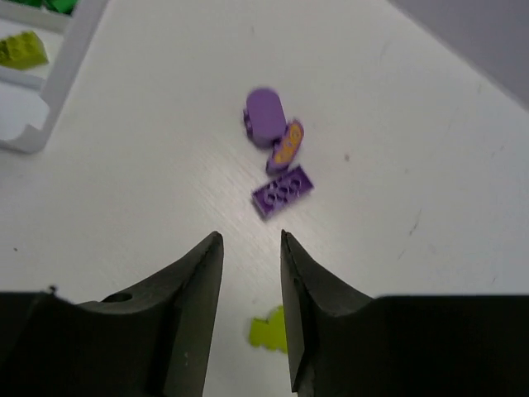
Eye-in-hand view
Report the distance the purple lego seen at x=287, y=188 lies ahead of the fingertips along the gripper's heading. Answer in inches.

6

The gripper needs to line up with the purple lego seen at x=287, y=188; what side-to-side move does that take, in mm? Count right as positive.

30

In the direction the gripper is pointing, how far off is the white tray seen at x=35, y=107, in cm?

25

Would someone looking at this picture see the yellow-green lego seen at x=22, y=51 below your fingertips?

nope

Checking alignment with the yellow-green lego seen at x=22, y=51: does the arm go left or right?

left

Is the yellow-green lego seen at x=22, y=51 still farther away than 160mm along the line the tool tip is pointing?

yep

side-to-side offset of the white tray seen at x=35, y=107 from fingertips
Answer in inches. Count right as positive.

-11

